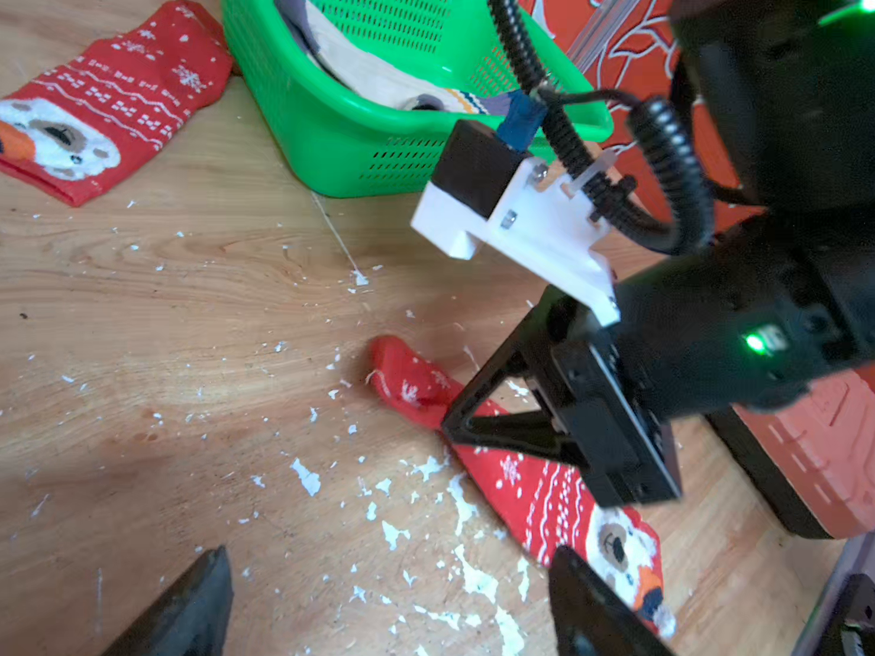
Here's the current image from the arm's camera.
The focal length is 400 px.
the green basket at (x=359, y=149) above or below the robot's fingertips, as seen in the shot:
above
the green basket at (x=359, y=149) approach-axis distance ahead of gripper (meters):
0.229
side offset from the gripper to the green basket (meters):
0.015 left
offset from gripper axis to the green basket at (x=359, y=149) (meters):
0.015 left and 0.076 up
